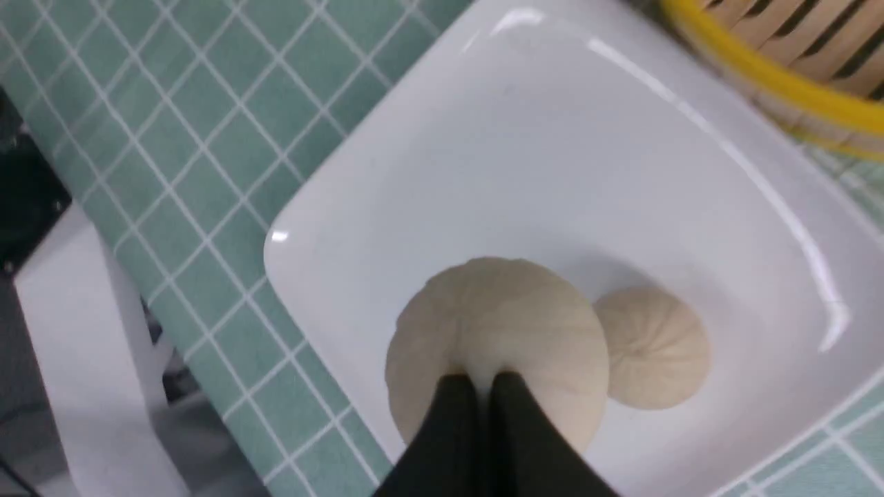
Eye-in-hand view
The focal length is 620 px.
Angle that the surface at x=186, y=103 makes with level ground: 0 degrees
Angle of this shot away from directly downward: 26 degrees
